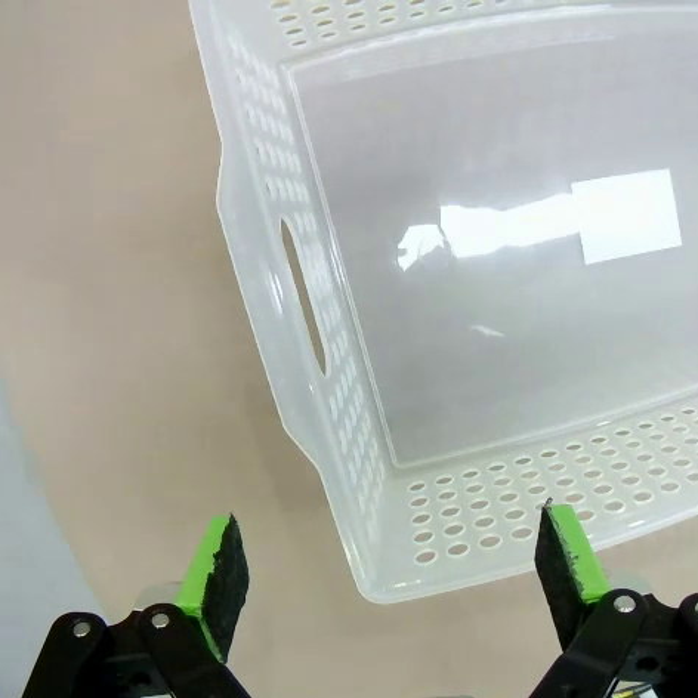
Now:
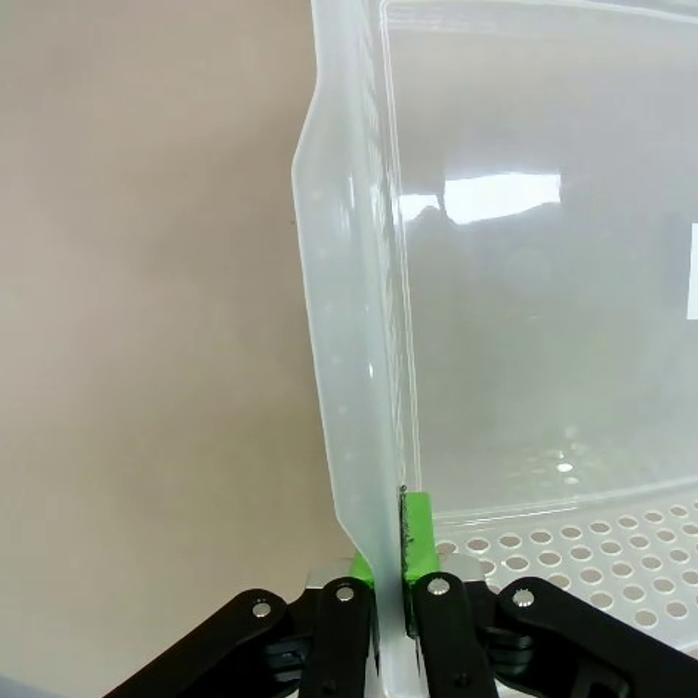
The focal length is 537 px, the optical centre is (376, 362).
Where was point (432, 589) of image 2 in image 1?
on the gripper
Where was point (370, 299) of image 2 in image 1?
moved
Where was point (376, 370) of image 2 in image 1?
moved
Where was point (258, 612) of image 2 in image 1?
on the gripper
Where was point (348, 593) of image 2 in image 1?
on the gripper
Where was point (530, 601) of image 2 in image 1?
on the gripper
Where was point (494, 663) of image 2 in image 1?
on the gripper
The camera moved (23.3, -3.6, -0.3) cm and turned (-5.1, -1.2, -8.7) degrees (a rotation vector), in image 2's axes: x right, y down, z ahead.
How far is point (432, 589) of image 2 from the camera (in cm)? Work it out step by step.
In image 1: it moves with the camera, so can't triangulate
Depth by eye ≈ 10.0 cm
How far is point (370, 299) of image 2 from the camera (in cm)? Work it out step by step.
In image 1: it moved, so can't triangulate
Depth by eye ≈ 9.8 cm
